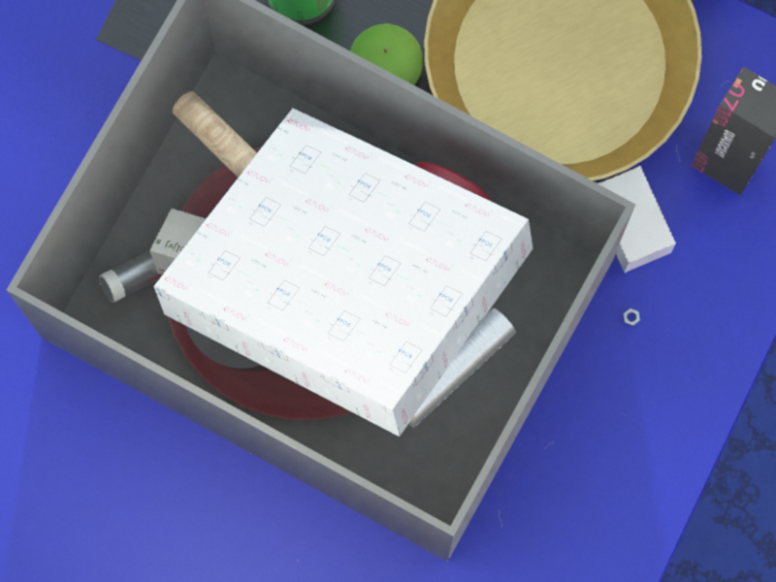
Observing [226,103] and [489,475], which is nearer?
[489,475]

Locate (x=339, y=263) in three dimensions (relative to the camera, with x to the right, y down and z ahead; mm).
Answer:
(-38, -22, 2126)

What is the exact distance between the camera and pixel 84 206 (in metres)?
2.214

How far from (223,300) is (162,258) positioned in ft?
0.575

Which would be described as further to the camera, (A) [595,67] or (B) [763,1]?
(B) [763,1]

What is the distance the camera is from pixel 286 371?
211.6 cm

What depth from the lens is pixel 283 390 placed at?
7.617 ft

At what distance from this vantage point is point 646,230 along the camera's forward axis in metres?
2.323

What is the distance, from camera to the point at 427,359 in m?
2.070

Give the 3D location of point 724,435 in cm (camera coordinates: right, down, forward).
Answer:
(28.9, 12.4, 233.3)

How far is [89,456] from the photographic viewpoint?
2329 millimetres

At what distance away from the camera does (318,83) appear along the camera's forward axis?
230.0cm

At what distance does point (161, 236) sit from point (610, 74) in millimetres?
425

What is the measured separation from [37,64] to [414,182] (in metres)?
0.422

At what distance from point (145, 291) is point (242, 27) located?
0.840ft

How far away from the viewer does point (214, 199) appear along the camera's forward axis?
2349 millimetres

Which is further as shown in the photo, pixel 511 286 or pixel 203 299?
pixel 511 286
